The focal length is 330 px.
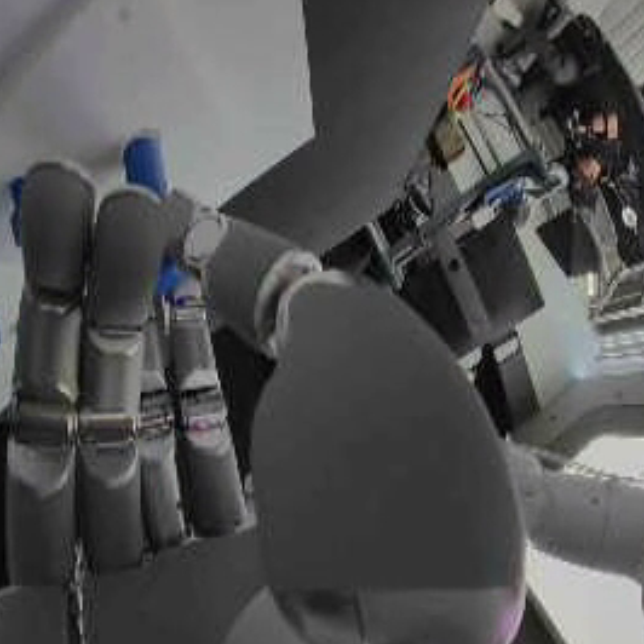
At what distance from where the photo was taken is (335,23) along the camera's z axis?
13.5 centimetres

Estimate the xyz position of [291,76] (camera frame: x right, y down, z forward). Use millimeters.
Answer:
(-11, -98, 146)

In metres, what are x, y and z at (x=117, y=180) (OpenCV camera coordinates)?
(-0.087, -0.052, 0.118)

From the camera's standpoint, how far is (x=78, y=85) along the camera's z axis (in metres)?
0.072

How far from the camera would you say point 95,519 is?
0.211 ft

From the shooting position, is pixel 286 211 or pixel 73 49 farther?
pixel 286 211

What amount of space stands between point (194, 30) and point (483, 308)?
1121 millimetres

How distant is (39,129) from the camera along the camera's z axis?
0.071 metres

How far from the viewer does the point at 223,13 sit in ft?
0.303

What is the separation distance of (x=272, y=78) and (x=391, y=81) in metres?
0.113

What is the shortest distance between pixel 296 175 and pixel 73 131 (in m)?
0.188

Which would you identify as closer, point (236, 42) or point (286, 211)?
point (236, 42)

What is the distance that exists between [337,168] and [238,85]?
0.175 metres

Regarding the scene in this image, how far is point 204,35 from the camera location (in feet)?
0.310

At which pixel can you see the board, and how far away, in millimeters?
(83, 88), 74 millimeters

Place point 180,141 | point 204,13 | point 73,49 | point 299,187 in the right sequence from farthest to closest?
1. point 299,187
2. point 180,141
3. point 204,13
4. point 73,49

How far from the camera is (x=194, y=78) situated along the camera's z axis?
108 mm

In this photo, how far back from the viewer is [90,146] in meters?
0.094
